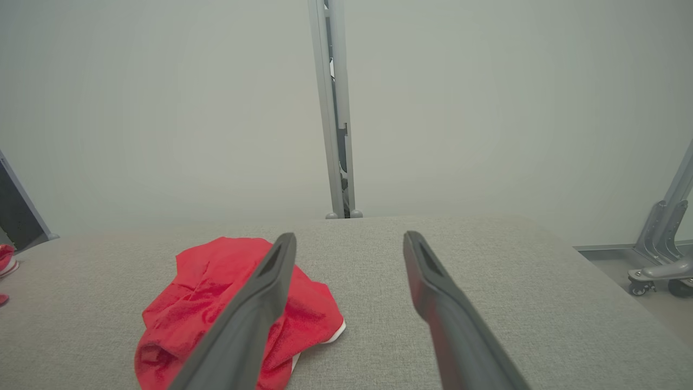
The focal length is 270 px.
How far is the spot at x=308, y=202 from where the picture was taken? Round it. 82 centimetres
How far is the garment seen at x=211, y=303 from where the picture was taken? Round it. 23 centimetres
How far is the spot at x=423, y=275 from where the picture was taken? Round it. 8 centimetres
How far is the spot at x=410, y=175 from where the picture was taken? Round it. 78 centimetres
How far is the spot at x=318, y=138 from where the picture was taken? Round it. 73 centimetres
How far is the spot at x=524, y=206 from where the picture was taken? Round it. 80 centimetres
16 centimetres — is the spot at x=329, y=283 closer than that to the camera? no
